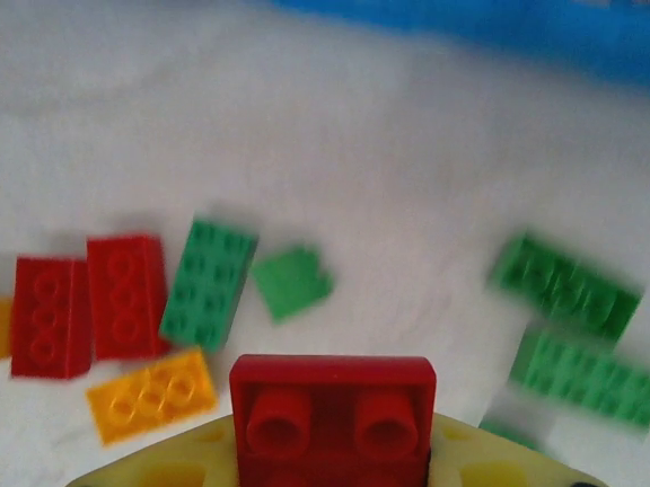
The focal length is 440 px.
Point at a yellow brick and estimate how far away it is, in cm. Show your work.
Position in the image: (168, 391)
Opposite edges: (142, 369), (161, 425)
Apparent size = √((161 - 142)² + (425 - 369)²) = 59 px
Actual size ≈ 3.1 cm
Distance = focal length × actual size / apparent size = 440 × 3.1 / 59 = 23.1 cm
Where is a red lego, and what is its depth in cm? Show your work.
Position in the image: (126, 269)
Opposite edges: (123, 235), (134, 359)
Apparent size = √((134 - 123)² + (359 - 235)²) = 124 px
Actual size ≈ 6.3 cm
Distance = focal length × actual size / apparent size = 440 × 6.3 / 124 = 22.4 cm
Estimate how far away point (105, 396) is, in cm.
22.4
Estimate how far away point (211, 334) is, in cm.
22.3
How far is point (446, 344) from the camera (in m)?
0.235
